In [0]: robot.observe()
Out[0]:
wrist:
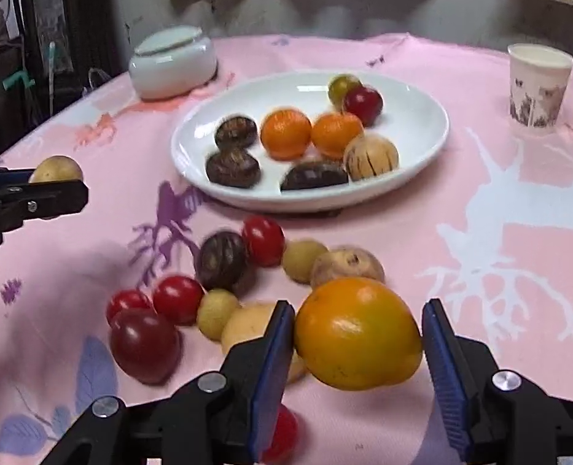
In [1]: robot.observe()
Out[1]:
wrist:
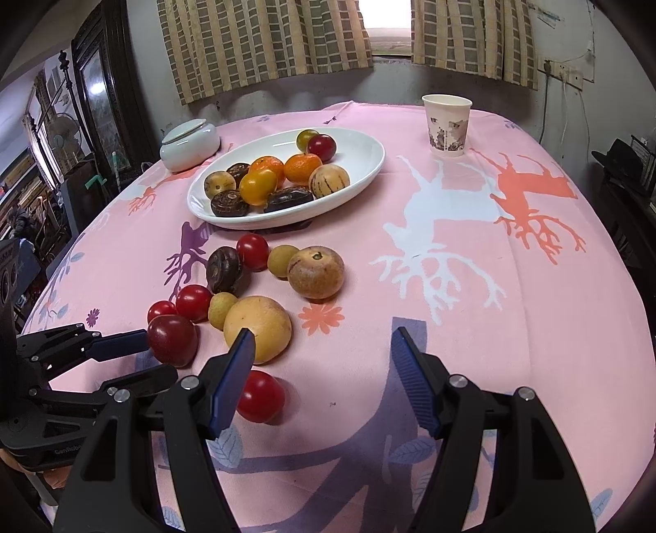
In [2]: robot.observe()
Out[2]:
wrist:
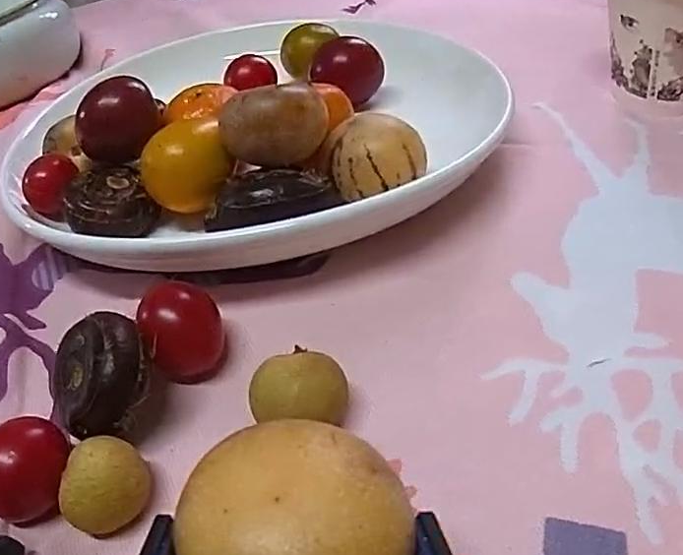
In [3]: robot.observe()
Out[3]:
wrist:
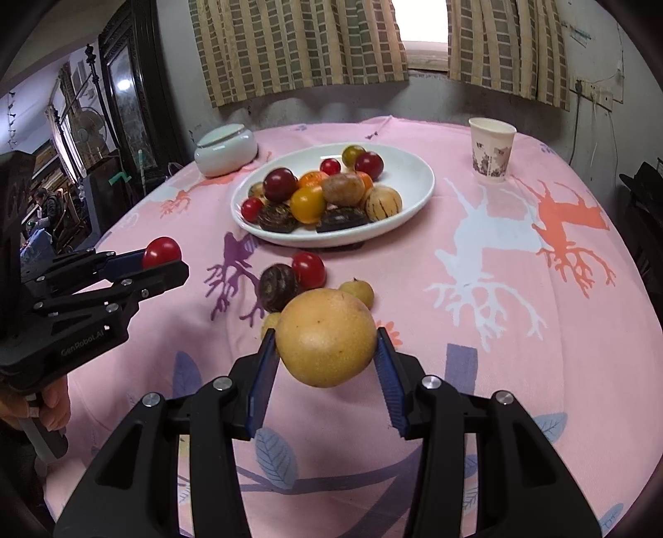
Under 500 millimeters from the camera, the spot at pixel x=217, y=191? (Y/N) Y.
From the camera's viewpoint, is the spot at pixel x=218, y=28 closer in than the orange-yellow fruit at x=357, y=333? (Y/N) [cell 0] N.
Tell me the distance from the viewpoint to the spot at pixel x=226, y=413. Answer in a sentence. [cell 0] The depth is 74 millimeters.
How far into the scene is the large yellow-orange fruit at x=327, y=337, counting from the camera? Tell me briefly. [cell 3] Roughly 96 millimeters from the viewpoint.
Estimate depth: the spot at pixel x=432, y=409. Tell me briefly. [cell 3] Looks like 64 millimeters.
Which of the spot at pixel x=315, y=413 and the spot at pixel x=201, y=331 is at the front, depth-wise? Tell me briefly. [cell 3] The spot at pixel x=315, y=413, it seems.
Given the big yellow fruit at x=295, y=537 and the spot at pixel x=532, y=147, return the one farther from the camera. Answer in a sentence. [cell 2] The spot at pixel x=532, y=147 is the farther one.
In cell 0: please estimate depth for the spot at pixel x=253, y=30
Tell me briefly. Depth: 1118 millimeters.
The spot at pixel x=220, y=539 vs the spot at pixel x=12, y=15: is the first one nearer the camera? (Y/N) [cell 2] Y.
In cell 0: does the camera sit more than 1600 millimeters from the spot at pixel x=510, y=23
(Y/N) N.
